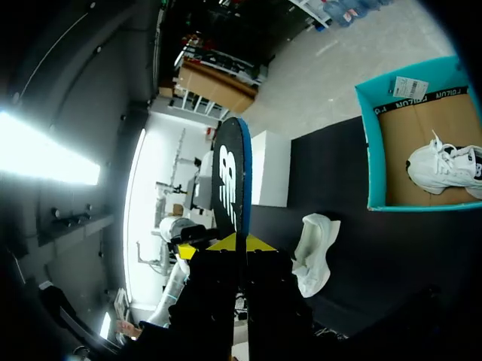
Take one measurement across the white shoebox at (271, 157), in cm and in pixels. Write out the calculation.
Physical span: about 29.8 cm
Edges: (271, 132), (271, 205)
Span in the image = 205 - 132 = 73 px
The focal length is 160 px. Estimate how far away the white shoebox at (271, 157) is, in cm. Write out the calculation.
Depth = focal length * physical span / span in the image = 160 * 29.8 / 73 = 65.3 cm
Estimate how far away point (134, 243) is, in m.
3.883
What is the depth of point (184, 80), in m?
2.921
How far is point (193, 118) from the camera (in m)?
4.821
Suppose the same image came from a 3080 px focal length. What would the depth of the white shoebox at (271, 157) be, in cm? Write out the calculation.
Depth = focal length * physical span / span in the image = 3080 * 29.8 / 73 = 1257.3 cm
